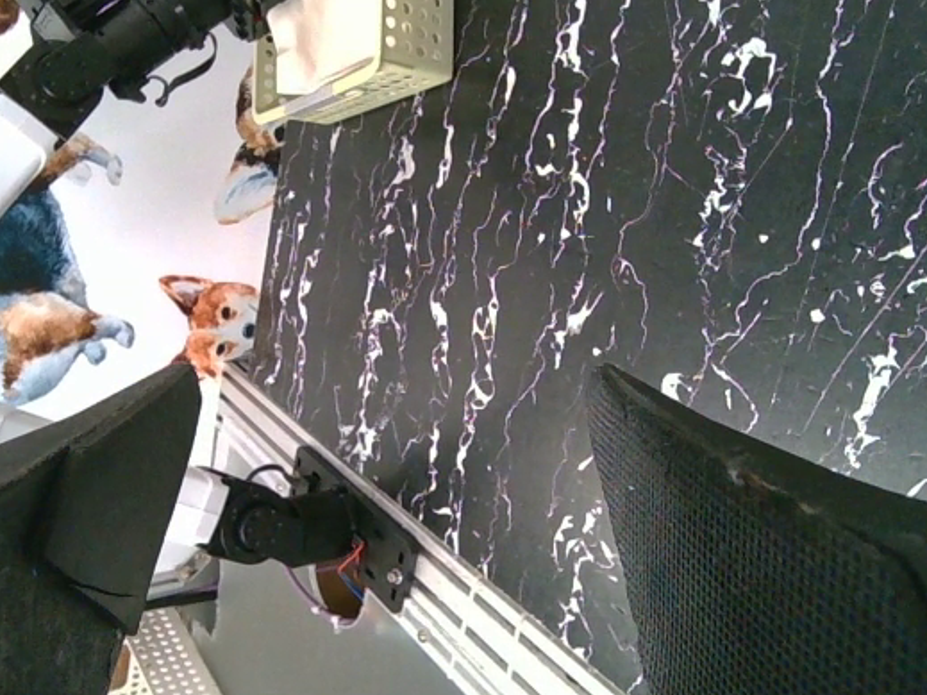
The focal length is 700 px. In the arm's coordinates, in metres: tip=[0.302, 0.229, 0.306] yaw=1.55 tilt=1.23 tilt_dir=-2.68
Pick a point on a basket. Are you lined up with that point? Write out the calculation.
Basket: pixel (409, 65)
Where the gripper would land, going straight down: (892, 377)
Error right in the picture ≈ -0.288 m
Error up in the picture ≈ 0.237 m
Picture right, in the arm's axes = (cos(yaw), sin(yaw)) = (cos(1.55), sin(1.55)) = (0.021, 1.000)
Picture up, in the arm's axes = (-sin(yaw), cos(yaw)) = (-1.000, 0.021)
Move = error right × picture right + error up × picture up = -0.288 × (0.021, 1.000) + 0.237 × (-1.000, 0.021) = (-0.243, -0.283) m
New position = tip + move = (0.302, 0.229) + (-0.243, -0.283) = (0.059, -0.054) m
Length of the move = √((-0.243)² + (-0.283)²) = 0.373 m
Lined up (within 0.02 m)? 0.373 ≥ 0.02, so no
